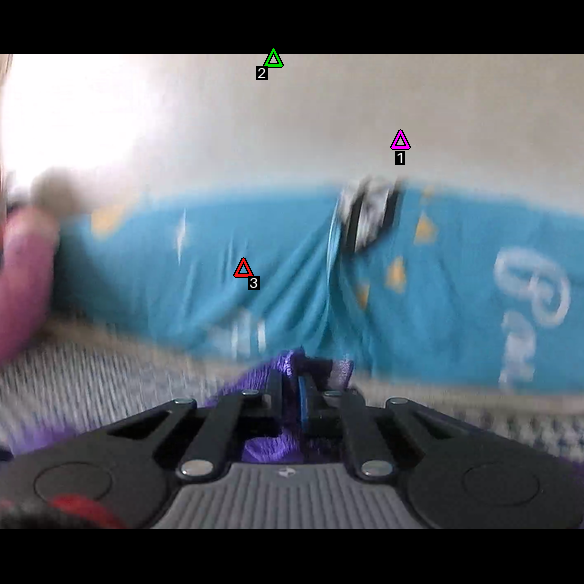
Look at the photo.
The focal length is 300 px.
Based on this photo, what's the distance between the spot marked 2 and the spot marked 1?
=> about 18.9 cm
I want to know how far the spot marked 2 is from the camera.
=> about 30.2 cm
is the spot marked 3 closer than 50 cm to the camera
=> yes
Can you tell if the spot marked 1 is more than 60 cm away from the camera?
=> no
